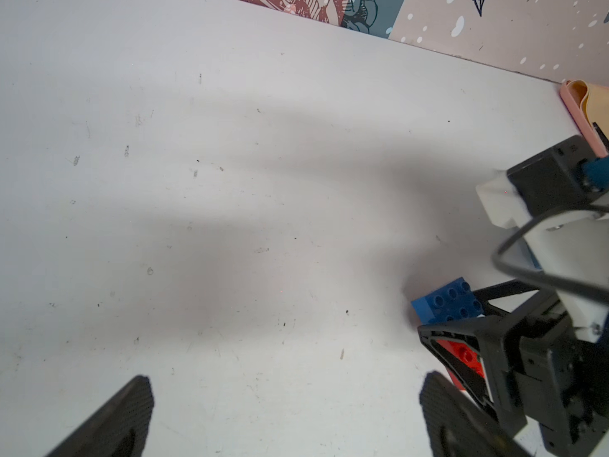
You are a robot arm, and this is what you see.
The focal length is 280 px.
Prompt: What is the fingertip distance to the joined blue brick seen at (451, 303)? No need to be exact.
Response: 8 in.

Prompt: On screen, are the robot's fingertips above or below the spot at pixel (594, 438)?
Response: Above.

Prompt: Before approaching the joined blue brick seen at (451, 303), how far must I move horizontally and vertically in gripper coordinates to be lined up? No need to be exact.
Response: Right by 6 in and down by 3 in.

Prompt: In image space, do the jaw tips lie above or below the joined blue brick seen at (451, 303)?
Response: Below.

